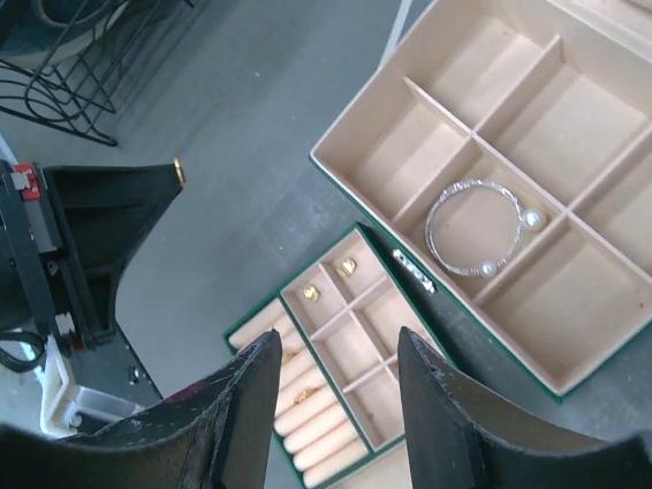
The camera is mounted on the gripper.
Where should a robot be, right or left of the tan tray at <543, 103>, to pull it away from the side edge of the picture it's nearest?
left
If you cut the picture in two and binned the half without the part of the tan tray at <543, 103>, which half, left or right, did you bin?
left
